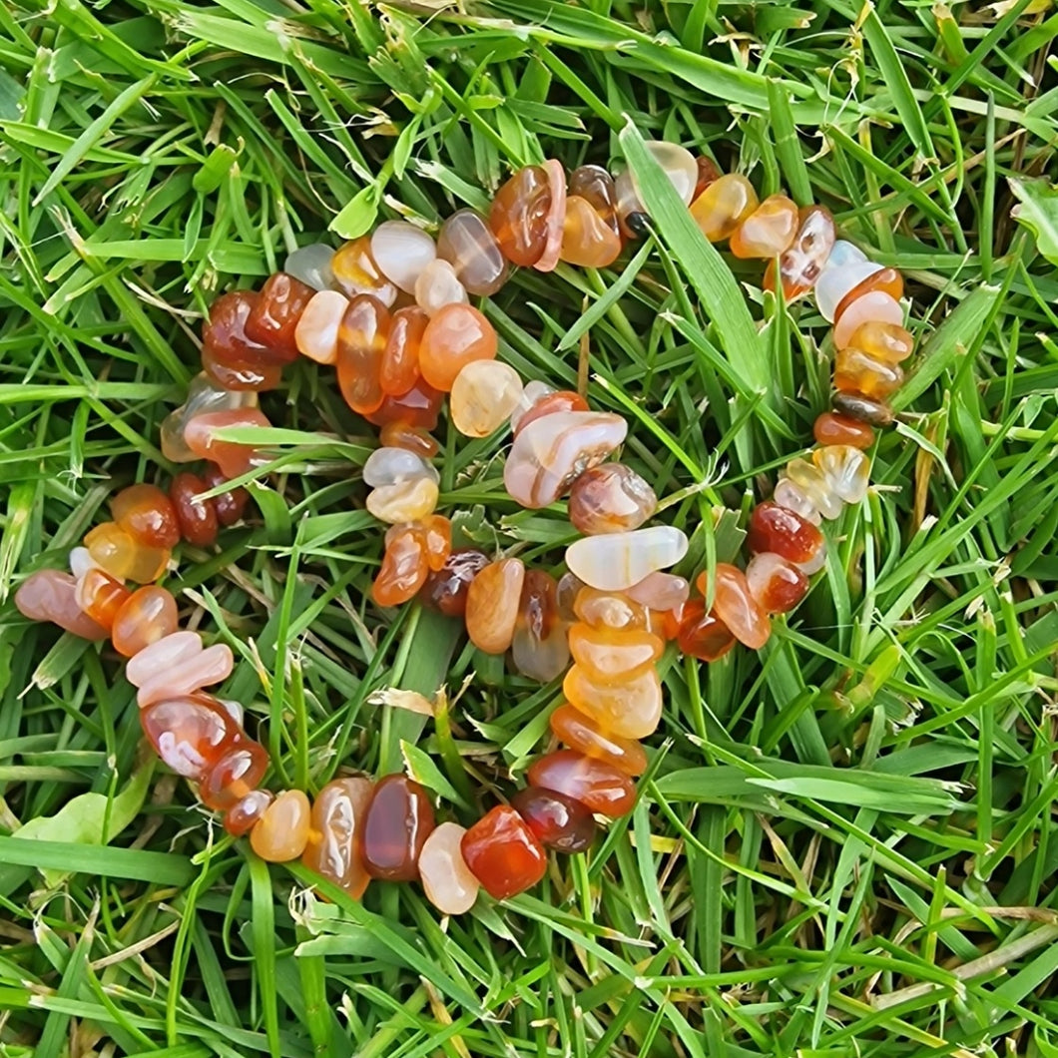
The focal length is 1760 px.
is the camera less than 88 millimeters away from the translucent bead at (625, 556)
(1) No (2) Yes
1
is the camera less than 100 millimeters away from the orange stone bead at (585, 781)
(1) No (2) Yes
1
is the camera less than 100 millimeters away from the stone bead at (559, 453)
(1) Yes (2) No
2
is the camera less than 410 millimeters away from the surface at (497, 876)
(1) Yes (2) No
1
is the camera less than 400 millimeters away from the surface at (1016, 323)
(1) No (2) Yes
2
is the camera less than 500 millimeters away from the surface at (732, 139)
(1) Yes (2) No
1
